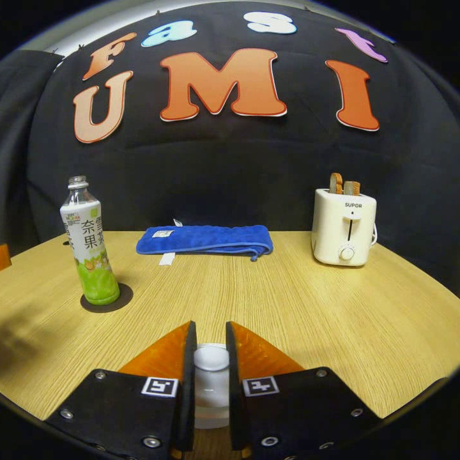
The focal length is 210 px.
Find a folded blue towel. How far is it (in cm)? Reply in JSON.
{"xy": [206, 239], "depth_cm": 52.4}
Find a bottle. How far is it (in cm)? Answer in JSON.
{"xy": [87, 246], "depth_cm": 24.4}
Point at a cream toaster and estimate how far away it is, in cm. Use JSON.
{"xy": [344, 227], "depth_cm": 34.6}
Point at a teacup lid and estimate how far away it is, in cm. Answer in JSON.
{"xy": [211, 359], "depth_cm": 9.4}
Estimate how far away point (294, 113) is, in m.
0.47
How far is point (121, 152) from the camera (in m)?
0.61
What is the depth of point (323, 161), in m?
0.52
